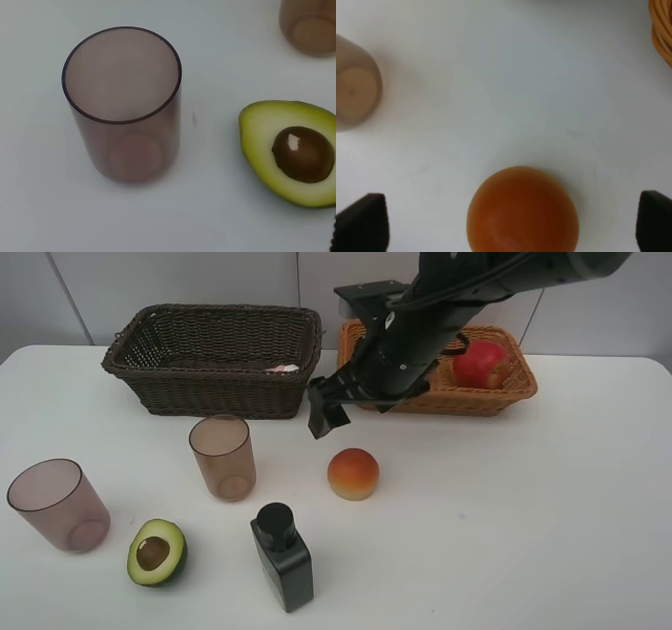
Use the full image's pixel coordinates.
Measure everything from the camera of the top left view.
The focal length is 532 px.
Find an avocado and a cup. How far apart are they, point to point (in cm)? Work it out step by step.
Avocado: pixel (304, 152), depth ~ 34.0 cm
Cup: pixel (121, 104), depth ~ 39.5 cm
Offset in the image plane ~ 12.2 cm
Depth offset = 39.5 - 34.0 = 5.5 cm
Distance = sqrt(offset in the image plane**2 + depth offset**2) = sqrt(12.2**2 + 5.5**2) = 13.4 cm
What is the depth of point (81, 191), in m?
0.383
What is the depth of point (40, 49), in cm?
46.0
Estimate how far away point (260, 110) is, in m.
0.375
